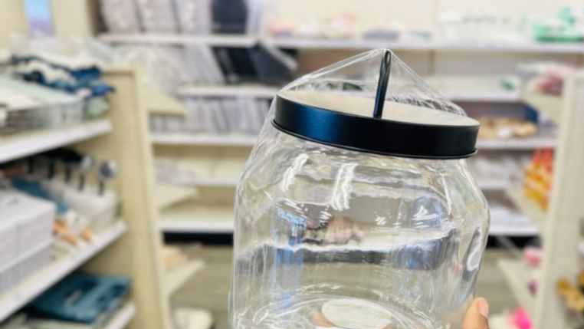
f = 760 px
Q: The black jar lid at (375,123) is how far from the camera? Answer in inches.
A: 17.8 in.
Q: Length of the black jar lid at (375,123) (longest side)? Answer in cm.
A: 12.3 cm.
